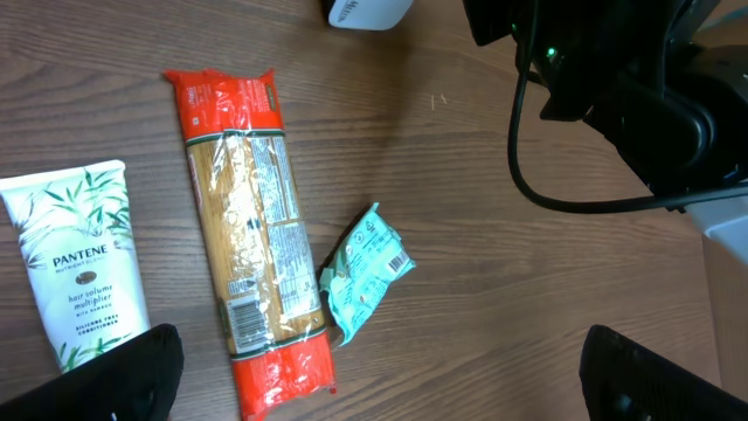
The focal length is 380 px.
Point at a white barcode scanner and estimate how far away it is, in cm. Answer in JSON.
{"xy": [357, 16], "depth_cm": 40.2}
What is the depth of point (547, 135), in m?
0.57
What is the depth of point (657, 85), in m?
0.19
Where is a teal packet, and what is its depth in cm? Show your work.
Position in the image: (372, 262)
Endpoints: (335, 252), (383, 295)
Apparent size = √((383 - 335)² + (295 - 252)²) = 64 px
Physical size ≈ 6.6 cm
Depth = focal length × physical size / apparent size = 380 × 6.6 / 64 = 39.2 cm
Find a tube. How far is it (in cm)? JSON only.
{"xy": [68, 205], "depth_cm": 27.0}
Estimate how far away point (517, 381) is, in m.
0.49
